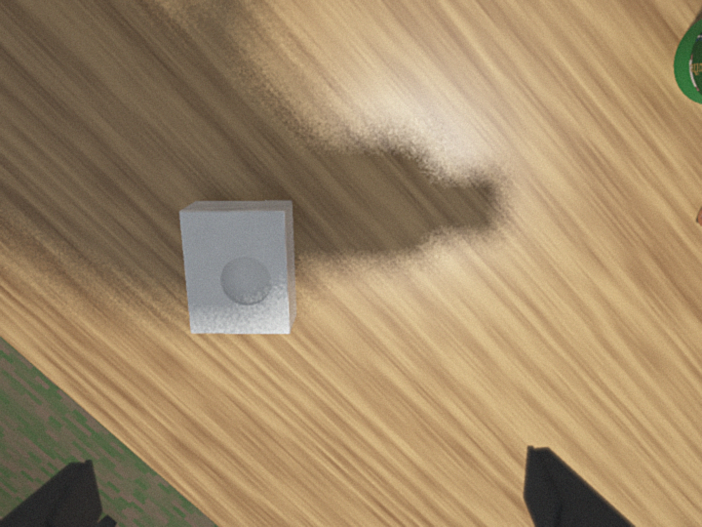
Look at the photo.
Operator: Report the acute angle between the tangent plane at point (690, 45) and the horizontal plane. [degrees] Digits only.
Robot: 89
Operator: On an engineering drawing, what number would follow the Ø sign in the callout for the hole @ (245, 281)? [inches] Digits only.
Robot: 1.0
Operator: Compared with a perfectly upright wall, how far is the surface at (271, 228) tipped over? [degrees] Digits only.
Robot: 90
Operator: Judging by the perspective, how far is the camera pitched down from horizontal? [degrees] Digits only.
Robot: 73
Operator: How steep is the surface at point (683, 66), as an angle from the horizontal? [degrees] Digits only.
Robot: 90
